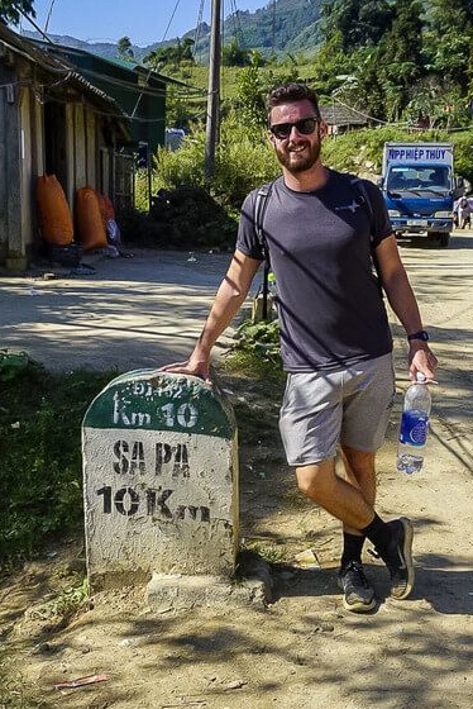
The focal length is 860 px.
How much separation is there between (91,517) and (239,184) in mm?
20068

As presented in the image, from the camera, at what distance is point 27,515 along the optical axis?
4.94 m

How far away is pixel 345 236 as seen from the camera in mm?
3182

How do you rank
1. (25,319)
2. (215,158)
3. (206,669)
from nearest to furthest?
(206,669) → (25,319) → (215,158)

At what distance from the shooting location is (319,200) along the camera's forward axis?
3223 mm

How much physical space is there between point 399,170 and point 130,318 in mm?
15944

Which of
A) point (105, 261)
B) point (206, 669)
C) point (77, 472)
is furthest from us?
point (105, 261)

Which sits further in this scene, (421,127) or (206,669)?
(421,127)

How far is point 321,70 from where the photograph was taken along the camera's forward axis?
65453 mm

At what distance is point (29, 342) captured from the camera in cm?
752

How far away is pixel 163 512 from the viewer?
3.77m

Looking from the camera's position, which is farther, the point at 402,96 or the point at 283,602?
the point at 402,96

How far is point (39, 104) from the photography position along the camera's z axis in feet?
46.3

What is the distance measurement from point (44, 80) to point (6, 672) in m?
11.9

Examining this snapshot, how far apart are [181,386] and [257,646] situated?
1.10m

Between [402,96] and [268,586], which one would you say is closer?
[268,586]

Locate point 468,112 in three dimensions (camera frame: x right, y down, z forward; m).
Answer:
(12.11, -12.62, 45.83)

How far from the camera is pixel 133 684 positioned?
3166 millimetres

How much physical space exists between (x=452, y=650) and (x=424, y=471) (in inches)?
82.8

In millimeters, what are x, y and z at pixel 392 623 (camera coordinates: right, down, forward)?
(633, 1090, 3461)

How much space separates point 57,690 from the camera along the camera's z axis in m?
3.20

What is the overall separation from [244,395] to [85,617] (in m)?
2.79

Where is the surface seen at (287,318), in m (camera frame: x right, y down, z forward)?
(0.20, -0.14, 3.37)
